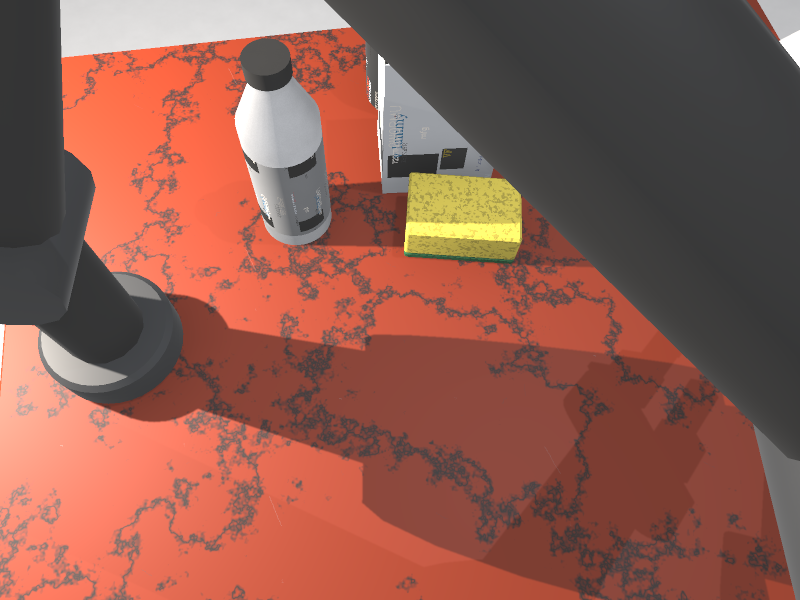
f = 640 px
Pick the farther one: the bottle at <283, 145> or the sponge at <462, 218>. the sponge
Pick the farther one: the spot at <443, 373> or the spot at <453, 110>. the spot at <443, 373>
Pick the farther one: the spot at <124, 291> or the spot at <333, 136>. the spot at <333, 136>
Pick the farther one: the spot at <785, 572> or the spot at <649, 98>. the spot at <785, 572>
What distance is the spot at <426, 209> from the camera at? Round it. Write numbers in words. fifty centimetres
